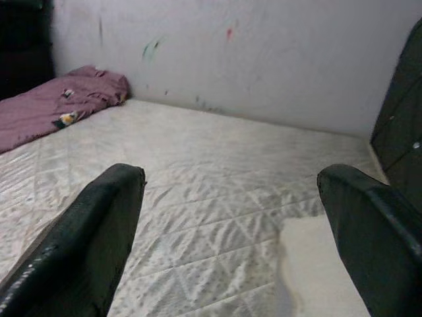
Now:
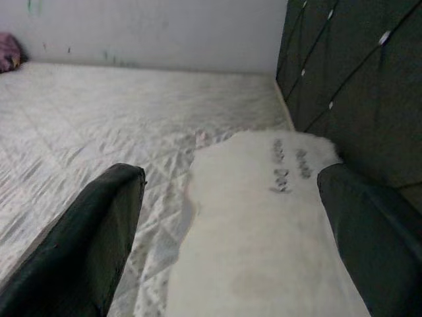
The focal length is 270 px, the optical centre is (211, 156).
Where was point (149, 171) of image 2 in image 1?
[231, 229]
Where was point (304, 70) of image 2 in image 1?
[418, 143]
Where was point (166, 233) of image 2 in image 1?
[247, 311]
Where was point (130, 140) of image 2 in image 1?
[214, 190]
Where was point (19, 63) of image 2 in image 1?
[124, 99]
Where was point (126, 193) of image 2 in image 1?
on the gripper
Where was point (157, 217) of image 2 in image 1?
[237, 288]
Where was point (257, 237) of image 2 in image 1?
out of view
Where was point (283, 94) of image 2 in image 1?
[381, 163]
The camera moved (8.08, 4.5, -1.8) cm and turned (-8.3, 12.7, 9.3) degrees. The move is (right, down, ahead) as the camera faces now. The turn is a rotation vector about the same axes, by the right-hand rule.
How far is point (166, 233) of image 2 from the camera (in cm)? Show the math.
Same point in image 1: (247, 311)
Lens distortion: small
With the camera's turn undone = (247, 311) rotated by (8.3, -12.7, -9.3) degrees = (206, 259)
Disparity in x = 206 − 166 = 40 px
Pixels from centre = 206 − 211 = -5 px
Depth = (focal length × move right − pixels from centre × move ahead) / disparity = (270 × 8.08 − (-5) × (-1.8)) / 40 = (2181.6 − 9) / 40 = 2172.6 / 40 = 54.3 cm
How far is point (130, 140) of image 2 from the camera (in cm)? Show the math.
Same point in image 1: (214, 190)
Lens distortion: small
With the camera's turn undone = (214, 190) rotated by (8.3, -12.7, -9.3) degrees = (156, 155)
Disparity in x = 156 − 130 = 26 px
Pixels from centre = 156 − 211 = -55 px
Depth = (focal length × move right − pixels from centre × move ahead) / disparity = (270 × 8.08 − (-55) × (-1.8)) / 26 = (2181.6 − 99) / 26 = 2082.6 / 26 = 80.1 cm
